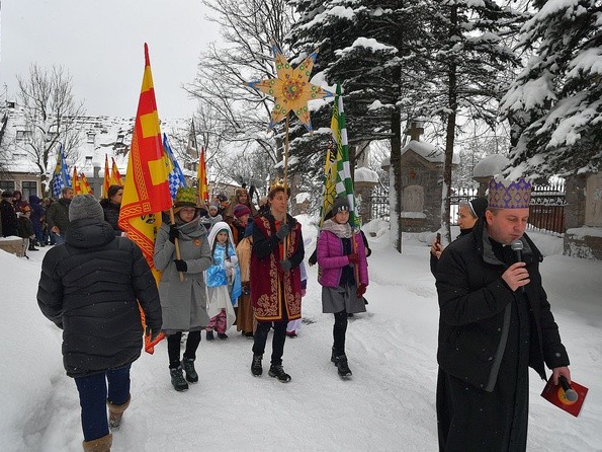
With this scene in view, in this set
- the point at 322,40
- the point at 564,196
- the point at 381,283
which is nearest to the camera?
the point at 381,283

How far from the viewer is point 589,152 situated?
6.10m

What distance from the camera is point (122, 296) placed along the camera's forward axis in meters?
3.00

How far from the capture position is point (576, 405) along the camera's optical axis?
2.29 metres

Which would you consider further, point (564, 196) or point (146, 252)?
point (564, 196)

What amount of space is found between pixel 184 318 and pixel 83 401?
1405 millimetres

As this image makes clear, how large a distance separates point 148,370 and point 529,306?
4119 millimetres

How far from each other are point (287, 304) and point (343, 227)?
1144 millimetres

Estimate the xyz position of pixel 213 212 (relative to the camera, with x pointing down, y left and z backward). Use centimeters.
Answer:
(-26, 167, -786)

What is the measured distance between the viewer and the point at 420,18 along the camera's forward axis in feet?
36.7

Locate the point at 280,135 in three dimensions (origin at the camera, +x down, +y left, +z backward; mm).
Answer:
(-3230, 717, -14563)

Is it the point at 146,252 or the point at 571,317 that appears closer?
the point at 146,252

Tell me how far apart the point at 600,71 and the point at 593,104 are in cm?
51

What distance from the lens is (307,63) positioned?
5.02 metres

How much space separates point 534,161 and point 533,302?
4.76m

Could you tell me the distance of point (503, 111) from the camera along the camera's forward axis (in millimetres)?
6506

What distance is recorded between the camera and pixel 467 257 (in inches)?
94.6

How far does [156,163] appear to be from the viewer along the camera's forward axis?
4.10 metres

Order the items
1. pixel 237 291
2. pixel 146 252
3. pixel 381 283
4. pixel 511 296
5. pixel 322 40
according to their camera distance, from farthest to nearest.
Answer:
pixel 322 40
pixel 381 283
pixel 237 291
pixel 146 252
pixel 511 296

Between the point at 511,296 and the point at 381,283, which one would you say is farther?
the point at 381,283

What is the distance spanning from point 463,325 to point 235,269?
418 centimetres

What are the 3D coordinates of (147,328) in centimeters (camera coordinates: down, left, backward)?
(90, 134, -358)

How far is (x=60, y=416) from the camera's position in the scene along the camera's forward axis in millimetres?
3538
